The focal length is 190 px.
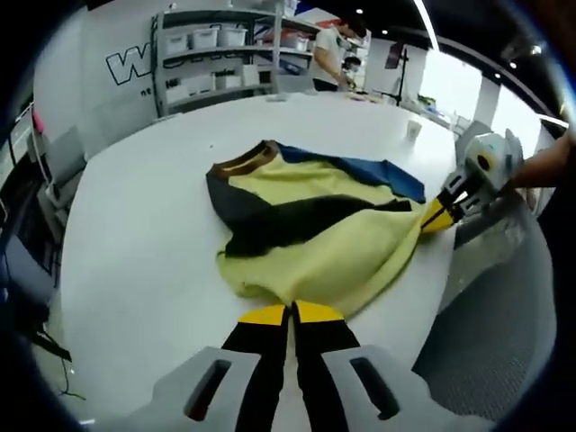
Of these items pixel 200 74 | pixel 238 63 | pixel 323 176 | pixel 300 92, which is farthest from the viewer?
pixel 238 63

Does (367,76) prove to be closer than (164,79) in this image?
No

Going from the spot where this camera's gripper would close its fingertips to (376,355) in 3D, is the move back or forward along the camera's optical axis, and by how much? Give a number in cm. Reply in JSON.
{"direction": "back", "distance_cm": 7.3}

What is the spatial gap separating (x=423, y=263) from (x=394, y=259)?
70 millimetres

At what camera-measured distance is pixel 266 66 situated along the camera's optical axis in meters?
2.321

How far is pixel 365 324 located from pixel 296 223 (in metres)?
0.150

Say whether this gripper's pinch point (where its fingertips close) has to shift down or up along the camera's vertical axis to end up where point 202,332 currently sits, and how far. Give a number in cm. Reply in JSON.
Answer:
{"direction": "down", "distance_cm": 7.2}

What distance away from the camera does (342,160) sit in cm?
36.6

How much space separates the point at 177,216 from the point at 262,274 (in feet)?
0.576

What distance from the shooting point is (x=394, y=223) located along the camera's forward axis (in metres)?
0.226

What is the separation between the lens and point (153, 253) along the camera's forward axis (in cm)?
21.8

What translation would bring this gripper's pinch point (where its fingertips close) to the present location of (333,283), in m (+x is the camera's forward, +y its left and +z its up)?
(0.041, -0.041, -0.012)

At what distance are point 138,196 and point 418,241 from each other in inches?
21.03

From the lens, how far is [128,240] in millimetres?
227

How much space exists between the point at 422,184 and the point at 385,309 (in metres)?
0.320

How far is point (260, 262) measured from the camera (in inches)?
8.84

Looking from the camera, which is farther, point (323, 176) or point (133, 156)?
point (133, 156)

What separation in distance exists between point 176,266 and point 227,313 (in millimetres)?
94

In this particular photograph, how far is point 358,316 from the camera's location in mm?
181

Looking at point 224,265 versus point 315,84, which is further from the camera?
point 315,84

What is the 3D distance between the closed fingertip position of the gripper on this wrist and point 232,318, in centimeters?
9.7

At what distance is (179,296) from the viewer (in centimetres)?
18.3

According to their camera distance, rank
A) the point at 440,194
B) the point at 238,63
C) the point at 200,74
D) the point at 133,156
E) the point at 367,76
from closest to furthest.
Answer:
the point at 440,194
the point at 133,156
the point at 200,74
the point at 238,63
the point at 367,76

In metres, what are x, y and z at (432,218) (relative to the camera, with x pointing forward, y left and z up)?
(0.219, -0.200, -0.004)

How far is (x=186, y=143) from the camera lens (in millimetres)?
486

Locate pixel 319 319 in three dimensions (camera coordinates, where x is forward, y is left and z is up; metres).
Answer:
(0.084, -0.013, -0.052)

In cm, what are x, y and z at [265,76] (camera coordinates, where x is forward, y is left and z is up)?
(243.9, 42.4, 220.1)
